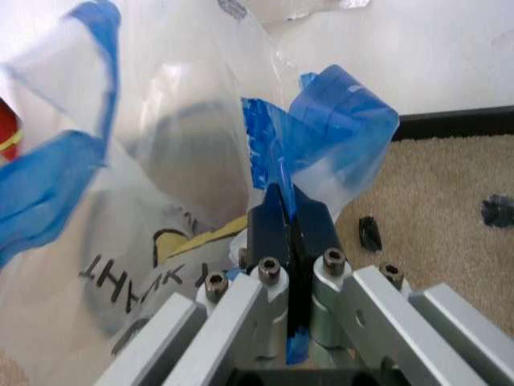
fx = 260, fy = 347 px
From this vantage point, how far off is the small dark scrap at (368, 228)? The small dark scrap at (368, 228) sits about 48.1 centimetres away.
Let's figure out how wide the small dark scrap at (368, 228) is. 3.3 centimetres
